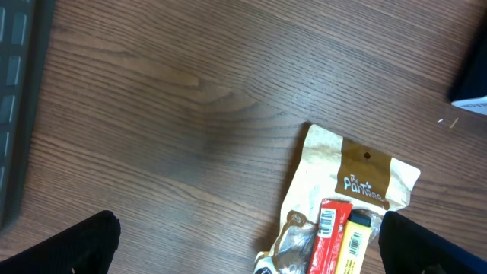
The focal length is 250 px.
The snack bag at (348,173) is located 203 mm from the end effector's fingertips.
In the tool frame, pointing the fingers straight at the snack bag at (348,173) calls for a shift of 112 mm to the right and 79 mm down.
